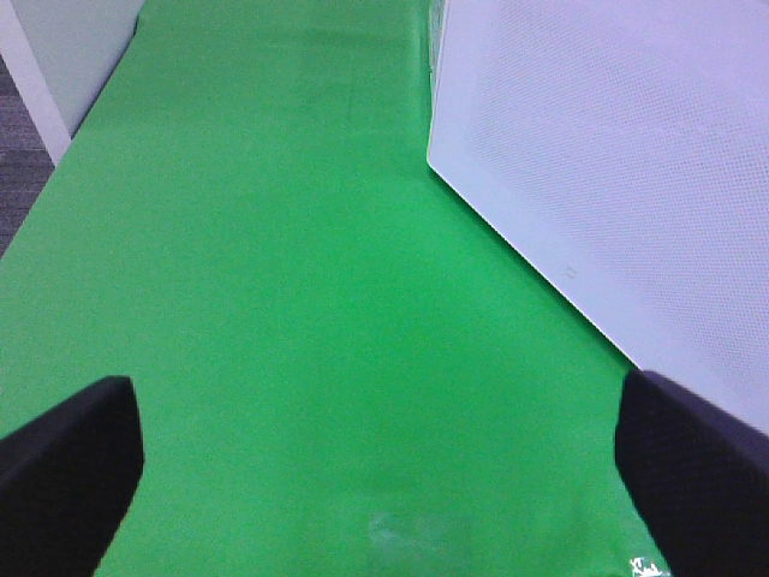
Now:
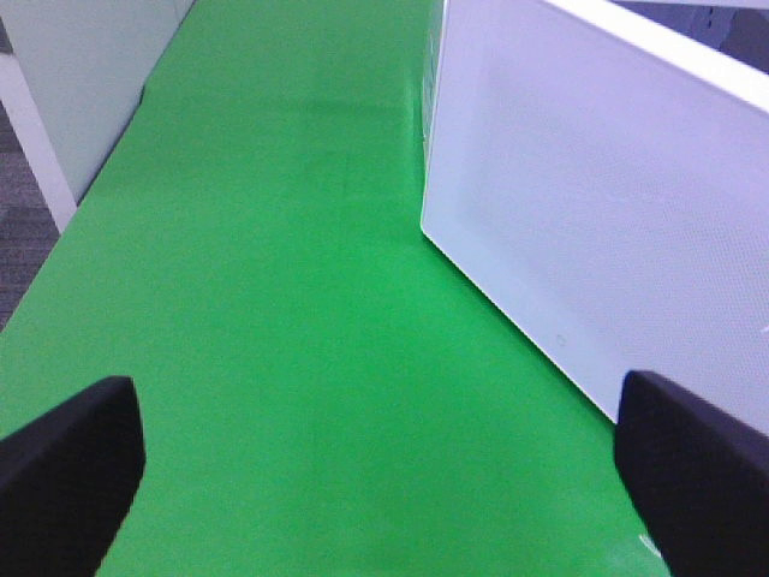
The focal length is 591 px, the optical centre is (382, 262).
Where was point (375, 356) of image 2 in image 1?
[379, 289]
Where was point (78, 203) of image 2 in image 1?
[72, 136]
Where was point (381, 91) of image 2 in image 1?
[385, 21]
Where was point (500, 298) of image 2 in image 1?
[507, 232]
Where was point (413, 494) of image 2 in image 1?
[418, 422]
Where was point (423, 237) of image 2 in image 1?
[430, 171]
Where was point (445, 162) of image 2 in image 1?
[452, 89]
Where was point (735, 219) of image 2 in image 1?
[761, 133]
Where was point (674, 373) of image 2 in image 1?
[686, 301]
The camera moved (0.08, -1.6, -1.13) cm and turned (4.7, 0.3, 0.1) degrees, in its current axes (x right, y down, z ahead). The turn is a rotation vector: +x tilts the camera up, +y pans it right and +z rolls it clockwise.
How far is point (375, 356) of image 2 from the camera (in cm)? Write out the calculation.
Match in image 1: (379, 289)
Lens distortion: small
Corrected for the turn = (379, 289) rotated by (-4.7, -0.3, -0.1) degrees = (376, 338)
Shift in y = 338 - 356 = -18 px
Pixels from centre = 338 - 262 = 76 px
Depth = (focal length * move down - pixels from centre * move ahead) / shift = (591 * (-1.6) - 76 * (-1.13)) / (-18) = (-945.6 - (-85.88)) / (-18) = -859.72 / (-18) = 47.8 cm
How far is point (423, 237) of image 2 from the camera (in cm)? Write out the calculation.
Match in image 1: (430, 171)
Lens distortion: small
Corrected for the turn = (430, 171) rotated by (-4.7, -0.3, -0.1) degrees = (426, 220)
Shift in y = 220 - 237 = -17 px
Pixels from centre = 220 - 262 = -42 px
Depth = (focal length * move down - pixels from centre * move ahead) / shift = (591 * (-1.6) - (-42) * (-1.13)) / (-17) = (-945.6 - 47.46) / (-17) = -993.06 / (-17) = 58.4 cm
